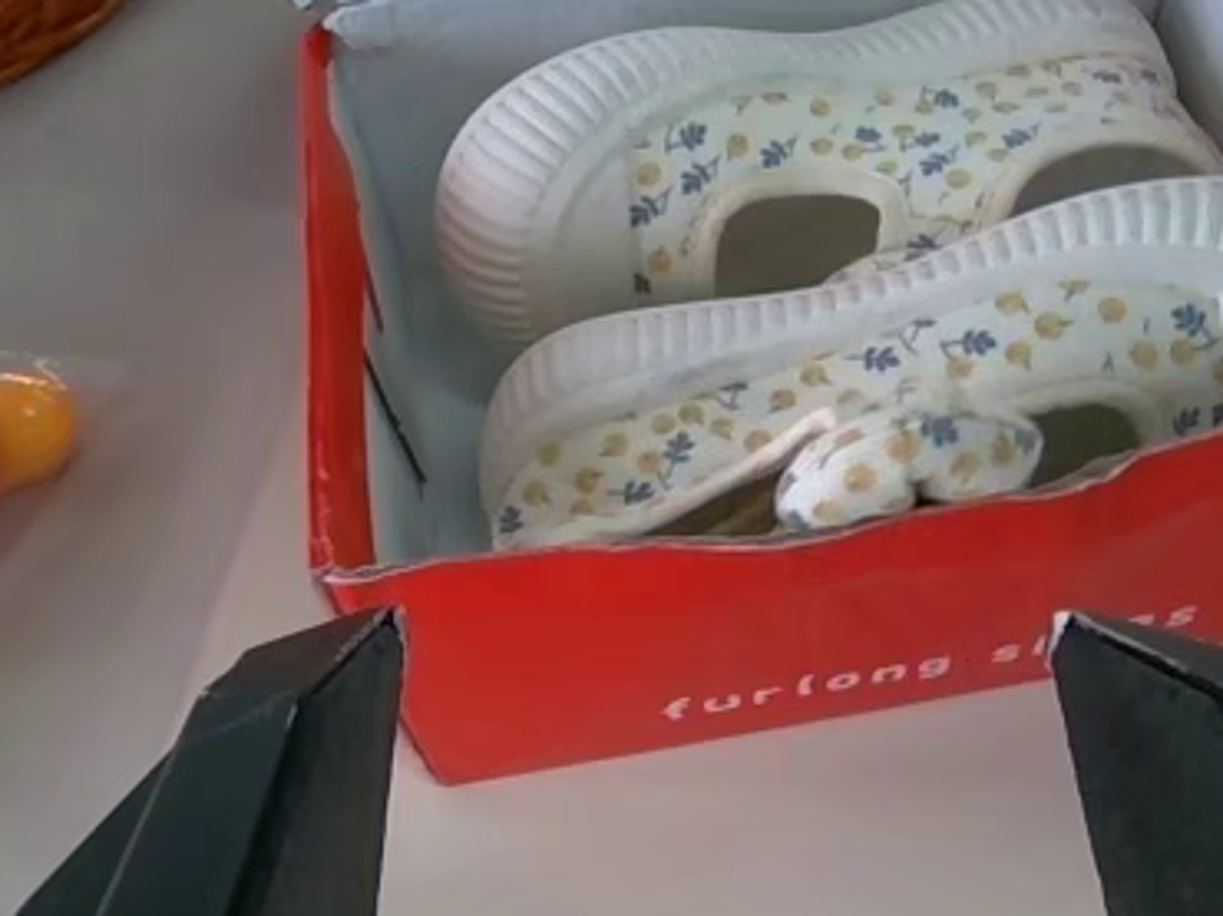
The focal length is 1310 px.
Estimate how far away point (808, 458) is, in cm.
20.8
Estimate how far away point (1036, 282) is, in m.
0.214
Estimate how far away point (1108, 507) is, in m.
0.198
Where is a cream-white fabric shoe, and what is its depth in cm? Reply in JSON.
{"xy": [679, 160], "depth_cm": 24.8}
